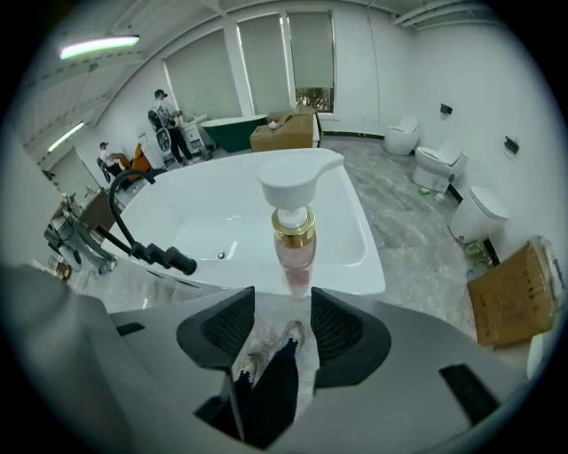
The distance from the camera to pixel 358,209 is 0.39m.
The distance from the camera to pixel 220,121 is 2.10m.
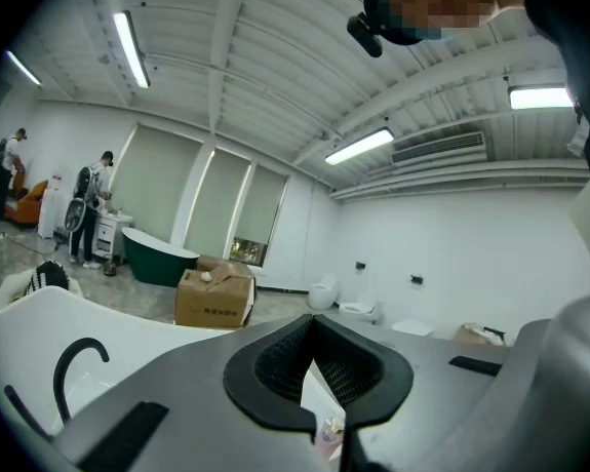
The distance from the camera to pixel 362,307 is 2.11m.
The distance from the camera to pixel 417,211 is 2.08m.
